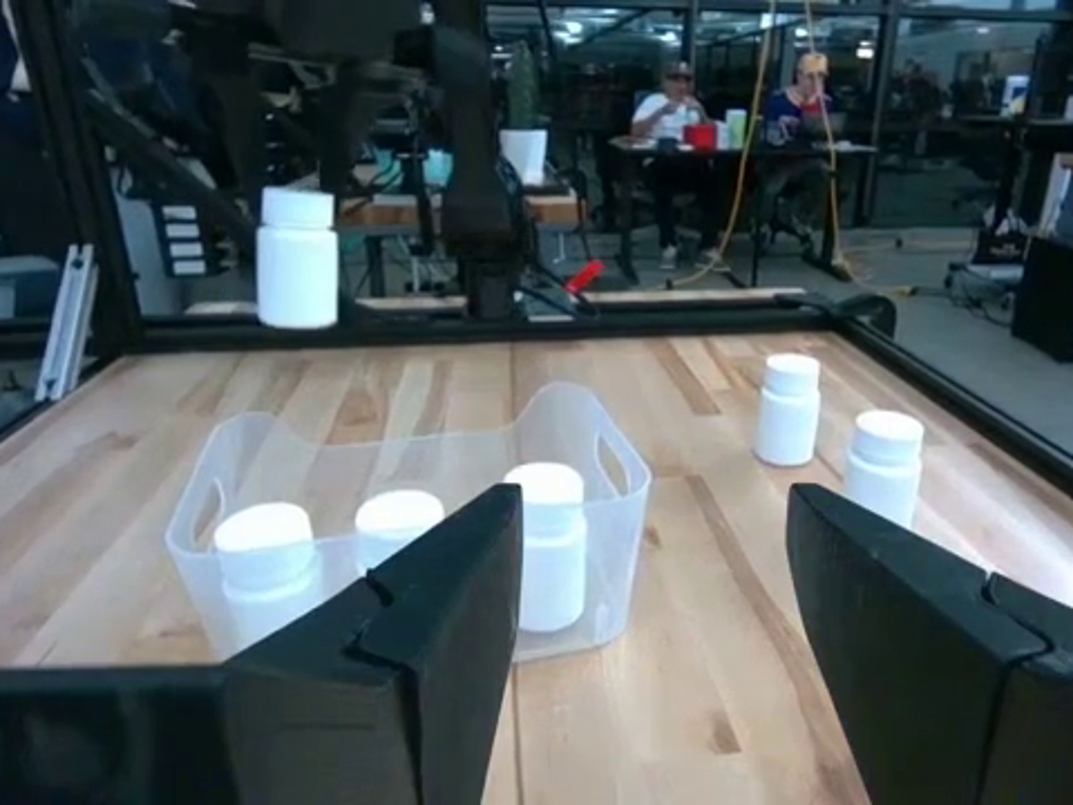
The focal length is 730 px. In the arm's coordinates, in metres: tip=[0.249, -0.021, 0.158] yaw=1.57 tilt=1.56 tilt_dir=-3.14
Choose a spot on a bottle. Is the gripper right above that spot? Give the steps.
Bottle: at (787, 432)
Spot straight below the gripper: below the image
Gap right in the image ≈ 0.114 m
Gap up in the image ≈ 0.364 m
Image right, in the arm's axes = (cos(yaw), sin(yaw)) = (cos(1.57), sin(1.57)) = (0.001, 1.000)
Image up, in the arm's axes = (-sin(yaw), cos(yaw)) = (-1.000, 0.001)
Move = gap right × image right + gap up × image up = 0.114 × (0.001, 1.000) + 0.364 × (-1.000, 0.001) = (-0.364, 0.114) m
Goal = tip + move = (0.249, -0.021) + (-0.364, 0.114) = (-0.115, 0.093) m
Length of the move = √((-0.364)² + 0.114²) = 0.381 m
Lined up (within 0.02 m)? 0.381 ≥ 0.02, so no
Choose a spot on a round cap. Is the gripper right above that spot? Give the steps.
Round cap: at (886, 443)
Spot straight below the gripper: below the image
Gap right in the image ≈ 0.141 m
Gap up in the image ≈ 0.263 m
Image right, in the arm's axes = (cos(yaw), sin(yaw)) = (cos(1.57), sin(1.57)) = (0.001, 1.000)
Image up, in the arm's axes = (-sin(yaw), cos(yaw)) = (-1.000, 0.001)
Move = gap right × image right + gap up × image up = 0.141 × (0.001, 1.000) + 0.263 × (-1.000, 0.001) = (-0.263, 0.141) m
Goal = tip + move = (0.249, -0.021) + (-0.263, 0.141) = (-0.014, 0.120) m
Length of the move = √((-0.263)² + 0.141²) = 0.298 m
Lined up (within 0.02 m)? 0.298 ≥ 0.02, so no
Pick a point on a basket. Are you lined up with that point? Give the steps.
Basket: at (260, 468)
Spot straight below the gripper: below the image
Gap right in the image ≈ -0.204 m
Gap up in the image ≈ 0.267 m
Image right, in the arm's axes = (cos(yaw), sin(yaw)) = (cos(1.57), sin(1.57)) = (0.001, 1.000)
Image up, in the arm's axes = (-sin(yaw), cos(yaw)) = (-1.000, 0.001)
Move = gap right × image right + gap up × image up = -0.204 × (0.001, 1.000) + 0.267 × (-1.000, 0.001) = (-0.267, -0.204) m
Goal = tip + move = (0.249, -0.021) + (-0.267, -0.204) = (-0.018, -0.225) m
Length of the move = √((-0.267)² + (-0.204)²) = 0.336 m
Lined up (within 0.02 m)? 0.336 ≥ 0.02, so no
